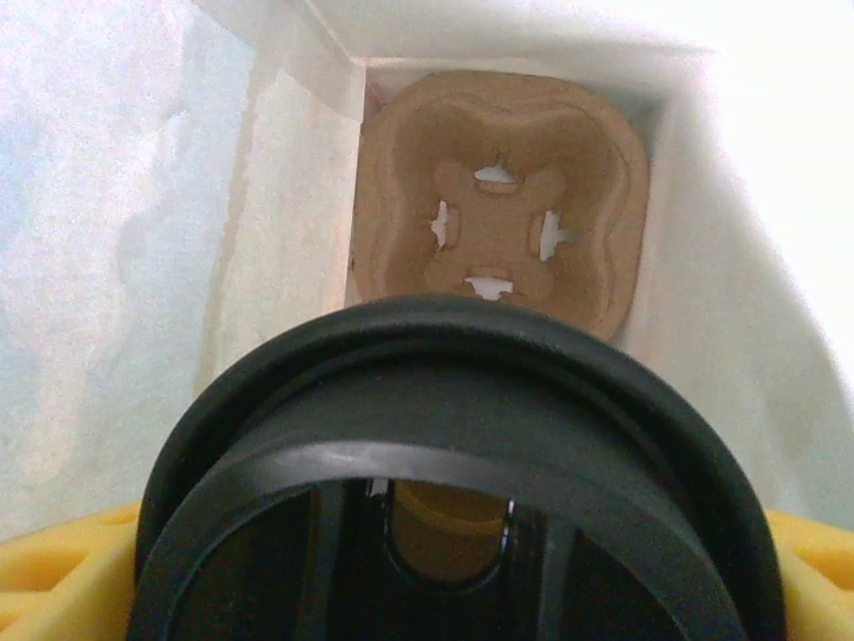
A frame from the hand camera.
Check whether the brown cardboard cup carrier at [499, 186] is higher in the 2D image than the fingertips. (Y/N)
Y.
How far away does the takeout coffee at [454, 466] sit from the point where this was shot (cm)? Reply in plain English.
The takeout coffee at [454, 466] appears at a camera distance of 5 centimetres.
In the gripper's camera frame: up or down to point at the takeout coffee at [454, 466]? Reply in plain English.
Pointing the TCP at the takeout coffee at [454, 466] means moving it in the image up.
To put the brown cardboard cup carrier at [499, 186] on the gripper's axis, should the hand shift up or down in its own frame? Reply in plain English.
To aim directly at the brown cardboard cup carrier at [499, 186], the end effector must shift, in its own frame, up.
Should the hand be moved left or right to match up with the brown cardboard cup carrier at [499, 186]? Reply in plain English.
The brown cardboard cup carrier at [499, 186] lies to the gripper's right.
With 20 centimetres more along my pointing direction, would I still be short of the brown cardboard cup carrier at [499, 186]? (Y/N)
N
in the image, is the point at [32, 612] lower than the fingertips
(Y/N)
Y.
